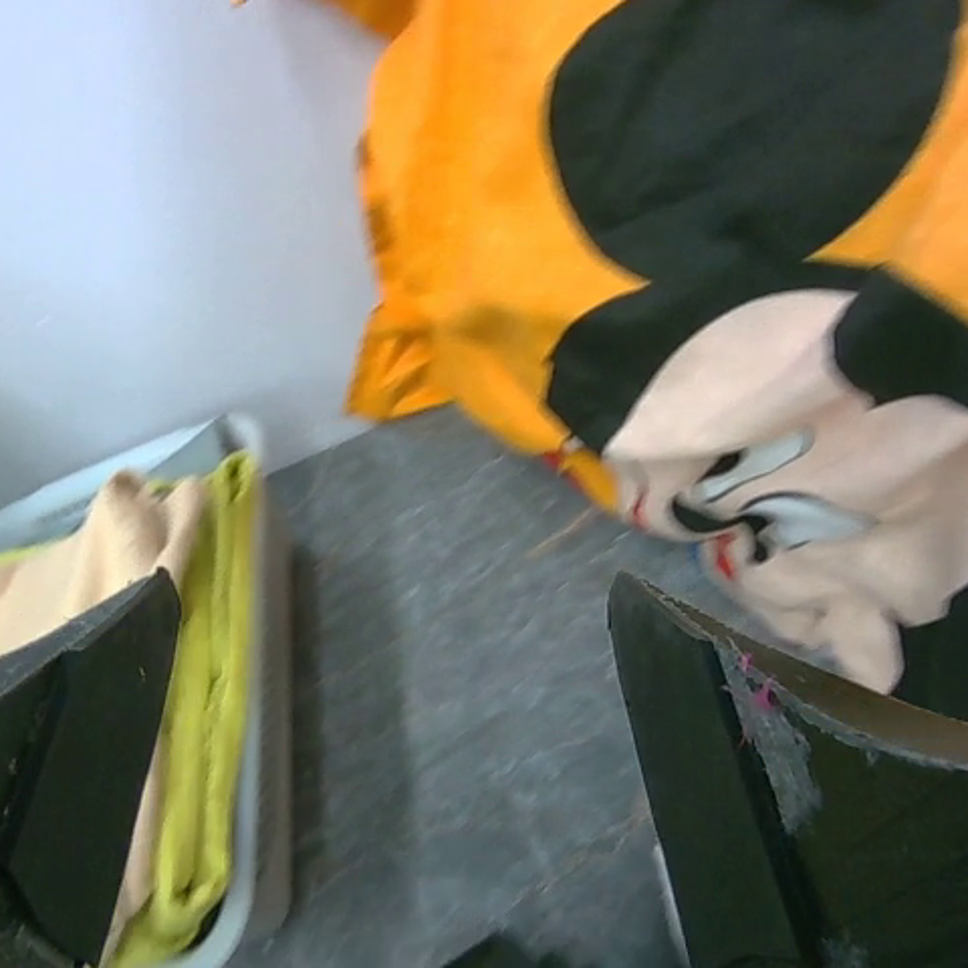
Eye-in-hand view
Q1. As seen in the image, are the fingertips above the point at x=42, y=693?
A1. Yes.

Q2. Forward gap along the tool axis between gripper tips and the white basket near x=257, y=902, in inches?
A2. 0.4 in along the approach axis.

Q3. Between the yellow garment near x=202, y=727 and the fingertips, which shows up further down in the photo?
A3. In the photo, the yellow garment near x=202, y=727 appears further down.

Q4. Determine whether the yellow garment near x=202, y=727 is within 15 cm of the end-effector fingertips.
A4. no

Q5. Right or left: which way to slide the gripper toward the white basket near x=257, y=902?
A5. I'm going with left.

